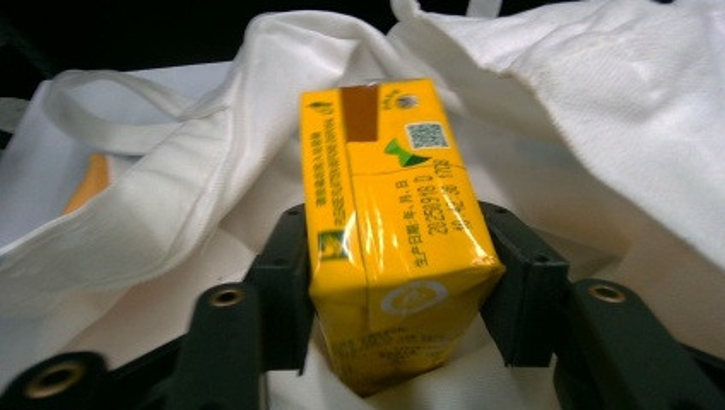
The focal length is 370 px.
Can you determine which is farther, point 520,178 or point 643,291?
point 520,178

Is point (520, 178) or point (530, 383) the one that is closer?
point (530, 383)

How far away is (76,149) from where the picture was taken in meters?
0.247

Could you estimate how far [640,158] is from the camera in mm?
70

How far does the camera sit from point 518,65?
0.299 feet

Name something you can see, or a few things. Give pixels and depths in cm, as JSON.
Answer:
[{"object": "yellow drink carton", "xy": [389, 231], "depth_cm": 6.9}]

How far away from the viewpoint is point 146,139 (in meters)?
0.234

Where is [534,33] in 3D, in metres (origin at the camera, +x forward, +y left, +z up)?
(0.107, -0.051, 0.050)

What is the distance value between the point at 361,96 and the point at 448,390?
86 millimetres

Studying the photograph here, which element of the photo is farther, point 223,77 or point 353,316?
point 223,77

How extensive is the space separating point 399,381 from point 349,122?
0.271 ft

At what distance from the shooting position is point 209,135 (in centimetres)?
15.1

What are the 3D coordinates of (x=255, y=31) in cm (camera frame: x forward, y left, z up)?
(18.3, 5.2, 8.6)

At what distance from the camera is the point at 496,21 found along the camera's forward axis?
12.6cm

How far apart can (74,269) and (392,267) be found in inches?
3.09

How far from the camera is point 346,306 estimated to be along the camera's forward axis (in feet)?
0.230

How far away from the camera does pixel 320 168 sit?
78 millimetres
